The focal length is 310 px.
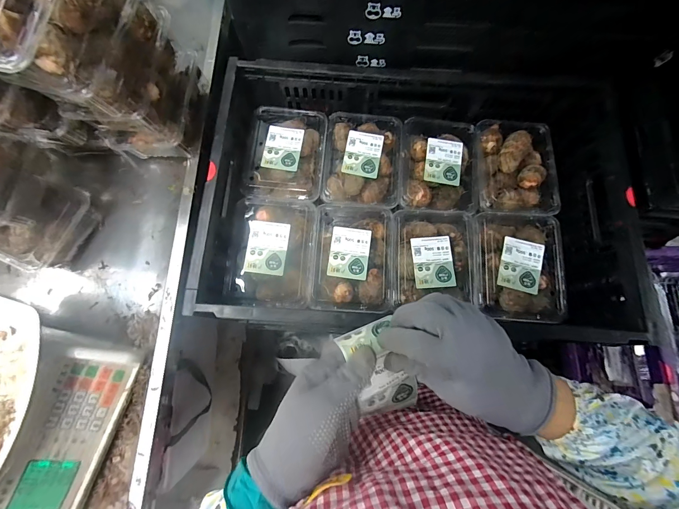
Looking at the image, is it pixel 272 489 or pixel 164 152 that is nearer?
pixel 272 489

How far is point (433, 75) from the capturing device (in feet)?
1.625

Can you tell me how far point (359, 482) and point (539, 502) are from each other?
0.121 meters

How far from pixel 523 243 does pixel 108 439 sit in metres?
0.673

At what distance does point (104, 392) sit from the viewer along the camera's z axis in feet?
1.404

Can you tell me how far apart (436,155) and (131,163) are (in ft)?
1.770

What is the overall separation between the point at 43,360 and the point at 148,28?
0.433 m

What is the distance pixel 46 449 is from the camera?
39.8 cm

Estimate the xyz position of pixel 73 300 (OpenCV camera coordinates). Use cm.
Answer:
(-42.4, 7.4, 50.3)

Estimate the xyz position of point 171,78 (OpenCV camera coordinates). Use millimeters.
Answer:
(-258, -270, 483)

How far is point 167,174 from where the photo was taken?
551 millimetres

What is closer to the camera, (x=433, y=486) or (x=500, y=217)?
(x=433, y=486)

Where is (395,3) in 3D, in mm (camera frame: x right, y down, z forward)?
(71, -316, 396)

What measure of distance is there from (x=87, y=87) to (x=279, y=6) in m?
0.256

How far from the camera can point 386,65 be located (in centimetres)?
48.8

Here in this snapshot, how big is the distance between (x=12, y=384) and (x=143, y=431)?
0.518 feet

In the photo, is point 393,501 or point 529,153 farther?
point 529,153

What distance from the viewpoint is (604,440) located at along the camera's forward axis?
0.247m

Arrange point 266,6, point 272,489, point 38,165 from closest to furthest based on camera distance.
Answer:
point 272,489 < point 266,6 < point 38,165

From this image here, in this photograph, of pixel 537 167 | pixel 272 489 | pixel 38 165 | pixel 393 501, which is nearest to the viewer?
pixel 393 501

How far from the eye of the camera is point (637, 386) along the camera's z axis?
537mm

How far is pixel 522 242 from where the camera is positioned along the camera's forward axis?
0.499m

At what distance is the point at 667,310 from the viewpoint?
0.628m
